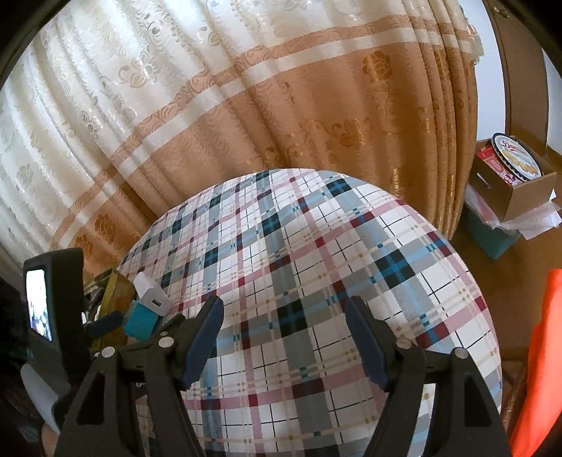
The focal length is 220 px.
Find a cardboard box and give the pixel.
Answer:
(520,186)

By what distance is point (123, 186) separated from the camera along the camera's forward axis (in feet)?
1.262

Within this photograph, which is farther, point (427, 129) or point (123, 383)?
point (427, 129)

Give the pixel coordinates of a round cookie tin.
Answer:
(516,158)

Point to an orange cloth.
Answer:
(541,352)

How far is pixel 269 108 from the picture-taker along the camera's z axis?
0.329 metres

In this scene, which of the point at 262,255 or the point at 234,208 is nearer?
the point at 262,255

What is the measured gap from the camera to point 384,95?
386 mm

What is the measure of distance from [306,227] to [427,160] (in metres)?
0.440

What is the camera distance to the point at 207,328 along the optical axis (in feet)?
0.292

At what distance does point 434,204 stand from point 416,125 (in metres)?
0.240

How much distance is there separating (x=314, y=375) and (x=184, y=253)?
0.758 feet

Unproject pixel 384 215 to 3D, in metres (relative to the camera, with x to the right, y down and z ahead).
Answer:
(0.084, -0.022, 0.164)

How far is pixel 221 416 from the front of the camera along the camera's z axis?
0.385ft

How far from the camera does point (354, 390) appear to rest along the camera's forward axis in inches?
3.85

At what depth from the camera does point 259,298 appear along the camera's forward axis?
0.176m

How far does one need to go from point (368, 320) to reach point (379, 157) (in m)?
0.517

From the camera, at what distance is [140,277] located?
0.218 m

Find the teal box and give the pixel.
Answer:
(141, 322)

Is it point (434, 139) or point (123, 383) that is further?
point (434, 139)

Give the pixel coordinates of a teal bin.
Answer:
[492, 236]

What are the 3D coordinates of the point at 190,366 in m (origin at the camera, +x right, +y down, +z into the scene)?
(-0.036, 0.048, 0.068)
